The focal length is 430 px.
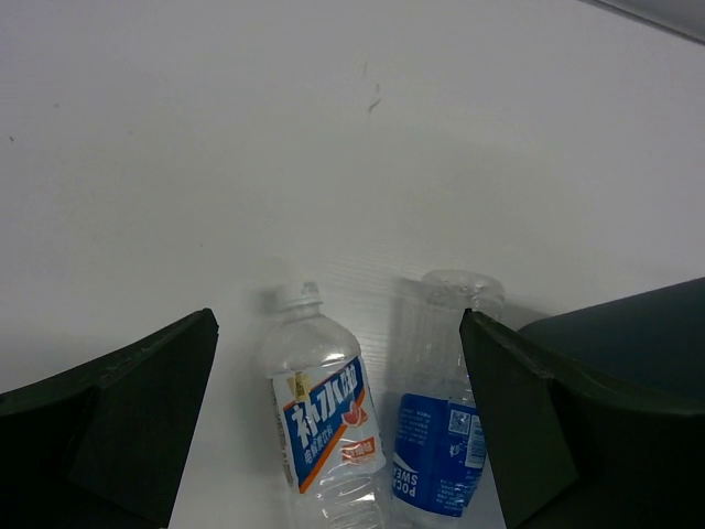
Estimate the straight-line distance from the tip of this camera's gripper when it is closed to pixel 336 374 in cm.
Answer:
12.7

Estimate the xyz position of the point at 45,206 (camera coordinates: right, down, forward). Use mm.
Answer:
(-224, -42, 308)

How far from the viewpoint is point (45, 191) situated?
0.31 m

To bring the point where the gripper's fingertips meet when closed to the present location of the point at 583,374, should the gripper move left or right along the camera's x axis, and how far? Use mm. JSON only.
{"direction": "right", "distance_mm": 53}

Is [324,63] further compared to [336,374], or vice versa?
[324,63]

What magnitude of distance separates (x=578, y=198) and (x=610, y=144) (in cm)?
8.6

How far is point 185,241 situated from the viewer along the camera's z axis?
1.074 ft

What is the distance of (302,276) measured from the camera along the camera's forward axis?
34.3 cm

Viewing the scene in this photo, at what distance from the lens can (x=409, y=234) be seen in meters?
0.38

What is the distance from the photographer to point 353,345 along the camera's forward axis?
281 mm

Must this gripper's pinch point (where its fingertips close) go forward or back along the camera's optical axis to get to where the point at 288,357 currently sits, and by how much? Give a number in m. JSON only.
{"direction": "forward", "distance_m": 0.120}

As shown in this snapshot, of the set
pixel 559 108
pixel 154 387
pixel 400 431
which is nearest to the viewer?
pixel 154 387

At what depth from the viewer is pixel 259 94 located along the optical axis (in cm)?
37.3

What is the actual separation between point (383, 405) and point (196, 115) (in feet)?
0.91

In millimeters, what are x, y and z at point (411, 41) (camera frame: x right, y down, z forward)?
(55, -223, 428)

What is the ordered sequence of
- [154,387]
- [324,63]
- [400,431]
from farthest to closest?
[324,63] > [400,431] > [154,387]

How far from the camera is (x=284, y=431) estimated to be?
25.9cm

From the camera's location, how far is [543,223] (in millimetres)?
415

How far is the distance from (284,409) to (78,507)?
188 millimetres

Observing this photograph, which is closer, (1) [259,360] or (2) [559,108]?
(1) [259,360]

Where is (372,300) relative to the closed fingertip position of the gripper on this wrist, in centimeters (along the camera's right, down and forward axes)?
(2.0, 1.0, 20.4)

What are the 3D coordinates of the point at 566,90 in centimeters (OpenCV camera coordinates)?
(22.8, -18.9, 46.5)

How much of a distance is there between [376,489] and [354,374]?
0.07 m

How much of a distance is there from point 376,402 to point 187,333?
235 mm

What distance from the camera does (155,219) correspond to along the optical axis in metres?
0.33

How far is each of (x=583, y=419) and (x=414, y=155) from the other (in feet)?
1.15
